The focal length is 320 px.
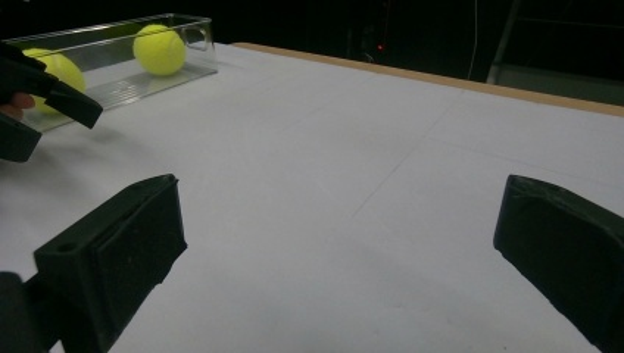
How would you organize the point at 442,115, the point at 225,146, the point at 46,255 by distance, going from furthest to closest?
the point at 442,115 → the point at 225,146 → the point at 46,255

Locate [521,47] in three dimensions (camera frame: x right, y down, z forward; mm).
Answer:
(898, -552, 1347)

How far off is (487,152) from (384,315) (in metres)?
0.193

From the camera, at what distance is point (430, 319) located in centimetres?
15.5

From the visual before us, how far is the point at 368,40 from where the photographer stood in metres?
1.861

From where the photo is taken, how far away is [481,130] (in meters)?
0.313

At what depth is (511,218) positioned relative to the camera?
0.278ft

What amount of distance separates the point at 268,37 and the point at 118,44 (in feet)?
3.742

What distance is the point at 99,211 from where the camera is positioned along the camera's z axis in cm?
6.8

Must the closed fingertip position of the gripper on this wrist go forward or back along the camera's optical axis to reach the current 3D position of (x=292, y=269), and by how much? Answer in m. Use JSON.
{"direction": "forward", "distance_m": 0.068}

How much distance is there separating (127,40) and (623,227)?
0.424 meters

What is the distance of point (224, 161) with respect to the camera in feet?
0.897

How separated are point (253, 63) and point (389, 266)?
0.420 metres

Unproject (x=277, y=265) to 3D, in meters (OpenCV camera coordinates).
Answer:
(-0.019, 0.050, 0.183)

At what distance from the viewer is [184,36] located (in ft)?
1.338

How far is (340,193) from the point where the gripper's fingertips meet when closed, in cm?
12.3

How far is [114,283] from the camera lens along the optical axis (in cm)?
6.2

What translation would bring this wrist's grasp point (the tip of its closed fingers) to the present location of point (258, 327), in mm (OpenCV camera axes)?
(-34, 64, 41)

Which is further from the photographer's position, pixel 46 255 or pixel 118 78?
pixel 118 78

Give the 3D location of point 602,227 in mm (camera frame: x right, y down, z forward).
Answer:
(59, 10, 64)

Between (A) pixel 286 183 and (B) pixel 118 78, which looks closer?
(A) pixel 286 183

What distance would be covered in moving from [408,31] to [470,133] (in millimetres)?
1581

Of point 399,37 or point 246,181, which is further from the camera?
point 399,37

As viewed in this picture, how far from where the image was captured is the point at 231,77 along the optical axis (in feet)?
1.486

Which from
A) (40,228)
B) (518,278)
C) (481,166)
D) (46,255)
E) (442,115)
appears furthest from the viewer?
(442,115)

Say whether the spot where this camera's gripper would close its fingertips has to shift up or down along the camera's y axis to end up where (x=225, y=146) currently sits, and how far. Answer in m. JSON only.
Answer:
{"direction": "up", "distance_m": 0.037}

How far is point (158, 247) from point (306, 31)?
1.523 meters
